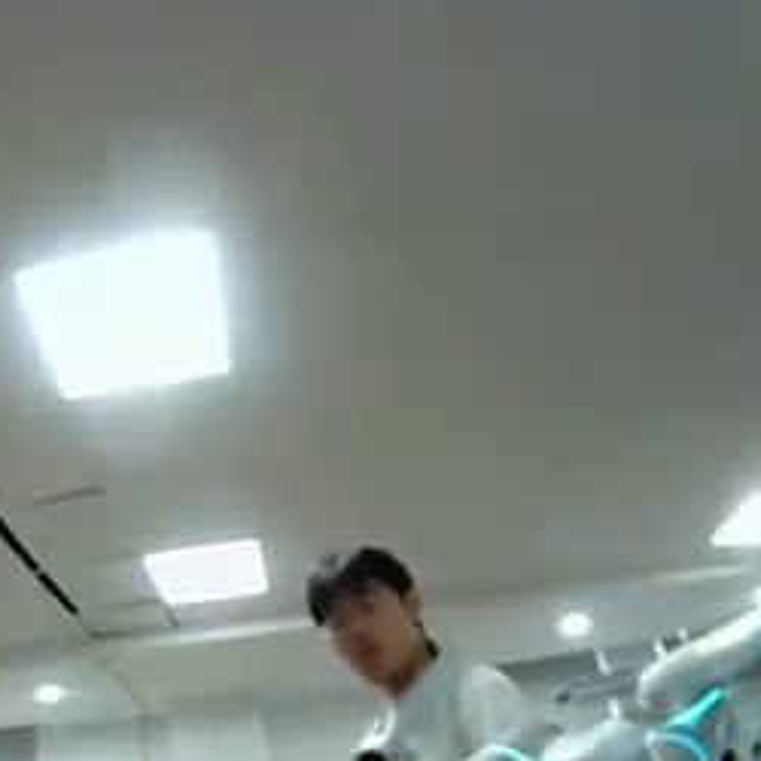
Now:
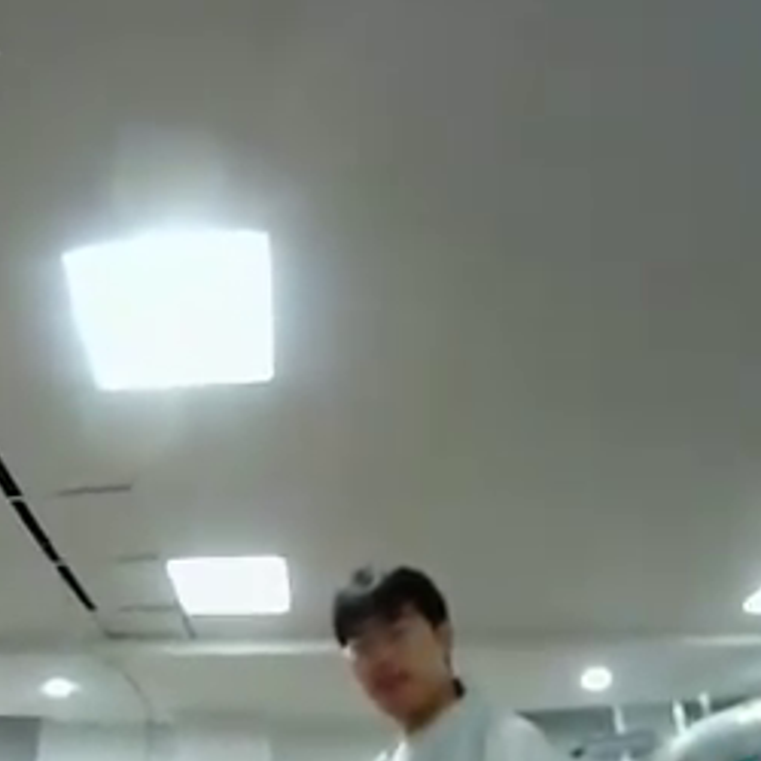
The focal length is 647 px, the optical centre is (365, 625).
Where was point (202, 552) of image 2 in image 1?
[178, 544]
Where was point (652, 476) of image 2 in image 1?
[608, 423]
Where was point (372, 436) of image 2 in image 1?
[332, 414]
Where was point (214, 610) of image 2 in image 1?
[195, 599]
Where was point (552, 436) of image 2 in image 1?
[506, 396]
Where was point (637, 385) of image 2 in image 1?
[584, 338]
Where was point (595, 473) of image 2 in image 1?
[551, 426]
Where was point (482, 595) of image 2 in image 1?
[450, 556]
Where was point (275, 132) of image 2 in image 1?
[210, 135]
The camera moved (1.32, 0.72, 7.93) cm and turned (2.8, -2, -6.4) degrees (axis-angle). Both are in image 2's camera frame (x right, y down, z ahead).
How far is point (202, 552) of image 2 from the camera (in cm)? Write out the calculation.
Match in image 1: (178, 544)
Lens distortion: small
Corrected for the turn = (178, 544) rotated by (-2.8, 2, 6.4) degrees = (211, 558)
Disparity in x = 211 - 202 = 9 px, too small to triangulate
Estimated depth: about 301.4 cm
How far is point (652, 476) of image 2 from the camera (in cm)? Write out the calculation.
Match in image 1: (608, 423)
Lens distortion: too large to triangulate
Estimated depth: about 262.9 cm
